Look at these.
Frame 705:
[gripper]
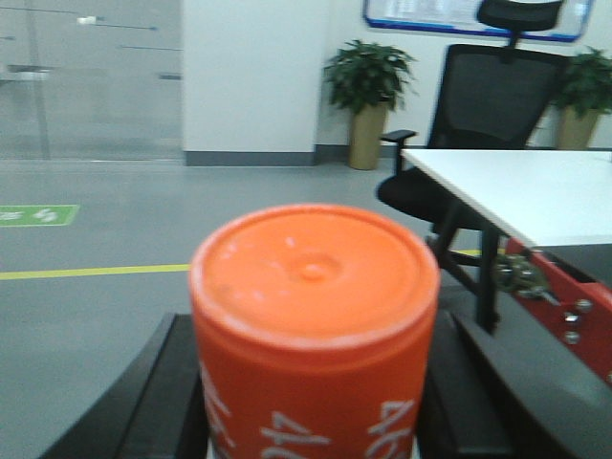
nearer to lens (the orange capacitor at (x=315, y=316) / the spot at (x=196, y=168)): the orange capacitor at (x=315, y=316)
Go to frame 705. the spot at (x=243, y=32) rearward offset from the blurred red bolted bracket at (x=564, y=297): 257 cm
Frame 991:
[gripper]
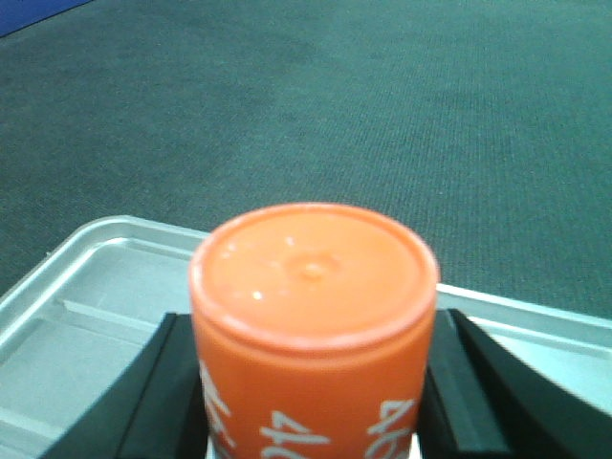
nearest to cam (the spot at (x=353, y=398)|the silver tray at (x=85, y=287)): the spot at (x=353, y=398)
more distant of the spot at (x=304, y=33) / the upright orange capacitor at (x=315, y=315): the spot at (x=304, y=33)
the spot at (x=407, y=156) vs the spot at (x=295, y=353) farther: the spot at (x=407, y=156)
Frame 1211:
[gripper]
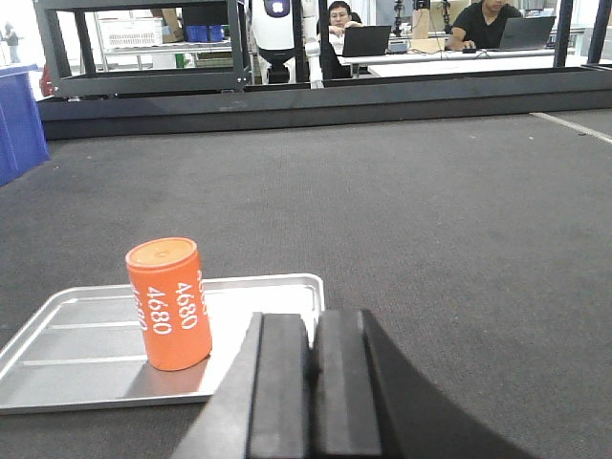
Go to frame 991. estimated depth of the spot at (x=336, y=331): 7 cm
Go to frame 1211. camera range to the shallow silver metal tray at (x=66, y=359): 34 cm
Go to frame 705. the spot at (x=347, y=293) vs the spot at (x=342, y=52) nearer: the spot at (x=347, y=293)
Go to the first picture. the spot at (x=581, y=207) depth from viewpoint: 109 cm
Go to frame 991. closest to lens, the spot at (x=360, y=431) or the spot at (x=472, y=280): the spot at (x=360, y=431)
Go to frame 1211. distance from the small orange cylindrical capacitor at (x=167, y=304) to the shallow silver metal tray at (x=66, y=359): 10 cm
